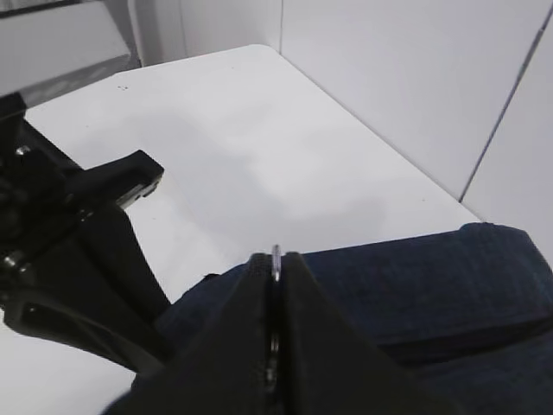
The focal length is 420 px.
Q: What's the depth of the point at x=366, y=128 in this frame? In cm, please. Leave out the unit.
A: 61.0
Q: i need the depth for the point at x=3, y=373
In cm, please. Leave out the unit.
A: 35.5
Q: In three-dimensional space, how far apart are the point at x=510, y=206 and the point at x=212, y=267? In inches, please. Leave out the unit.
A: 12.7
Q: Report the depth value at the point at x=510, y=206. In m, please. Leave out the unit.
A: 0.458
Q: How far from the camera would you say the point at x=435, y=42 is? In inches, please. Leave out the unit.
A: 18.0
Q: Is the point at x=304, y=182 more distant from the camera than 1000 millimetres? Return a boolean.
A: False
